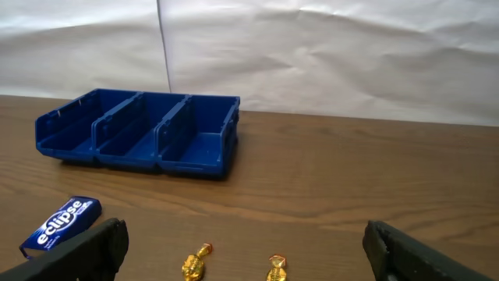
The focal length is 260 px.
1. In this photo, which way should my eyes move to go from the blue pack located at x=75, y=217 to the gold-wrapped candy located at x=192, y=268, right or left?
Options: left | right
right
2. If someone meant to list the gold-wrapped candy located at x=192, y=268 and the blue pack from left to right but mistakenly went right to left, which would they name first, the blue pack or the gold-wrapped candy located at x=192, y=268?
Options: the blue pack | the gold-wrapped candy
the gold-wrapped candy
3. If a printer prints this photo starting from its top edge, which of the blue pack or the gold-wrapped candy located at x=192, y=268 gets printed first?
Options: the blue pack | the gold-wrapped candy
the blue pack
